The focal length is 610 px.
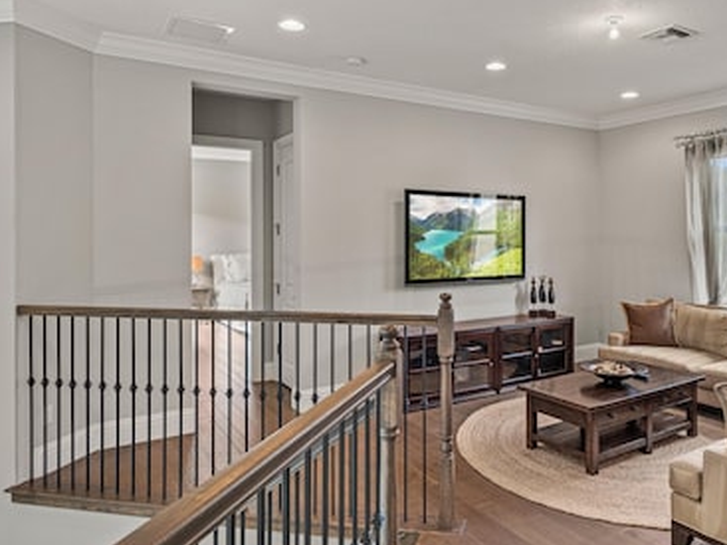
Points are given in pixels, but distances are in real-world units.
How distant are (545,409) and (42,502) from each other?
299 cm

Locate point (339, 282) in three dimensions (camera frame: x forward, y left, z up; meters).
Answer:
(5.14, 0.18, -0.07)

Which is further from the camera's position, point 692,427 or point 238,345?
point 238,345

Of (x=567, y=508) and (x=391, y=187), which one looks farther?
(x=391, y=187)

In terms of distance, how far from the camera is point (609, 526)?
299 cm

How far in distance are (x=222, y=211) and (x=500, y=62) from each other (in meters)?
6.41

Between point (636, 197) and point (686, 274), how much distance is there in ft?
3.28

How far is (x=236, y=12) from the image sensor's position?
3677 mm

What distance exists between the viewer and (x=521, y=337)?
551 centimetres

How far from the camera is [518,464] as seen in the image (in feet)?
12.4

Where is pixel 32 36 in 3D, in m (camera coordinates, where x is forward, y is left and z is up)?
(3.78, 1.93, 1.41)

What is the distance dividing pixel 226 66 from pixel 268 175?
1413 millimetres

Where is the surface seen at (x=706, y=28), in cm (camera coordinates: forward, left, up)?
(362, -222, 158)

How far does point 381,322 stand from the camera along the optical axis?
9.95 feet

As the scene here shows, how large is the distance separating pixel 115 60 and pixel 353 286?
7.94ft

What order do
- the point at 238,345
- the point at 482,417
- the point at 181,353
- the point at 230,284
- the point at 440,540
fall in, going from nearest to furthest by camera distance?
the point at 440,540 → the point at 181,353 → the point at 482,417 → the point at 238,345 → the point at 230,284

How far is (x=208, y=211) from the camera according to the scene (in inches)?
392

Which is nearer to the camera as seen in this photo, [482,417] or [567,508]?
[567,508]

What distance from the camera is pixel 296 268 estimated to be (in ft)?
16.5

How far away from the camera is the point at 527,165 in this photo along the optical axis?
610cm

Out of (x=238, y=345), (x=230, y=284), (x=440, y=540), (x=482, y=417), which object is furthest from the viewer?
(x=230, y=284)

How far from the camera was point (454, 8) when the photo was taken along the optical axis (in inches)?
136

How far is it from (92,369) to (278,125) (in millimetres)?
2665
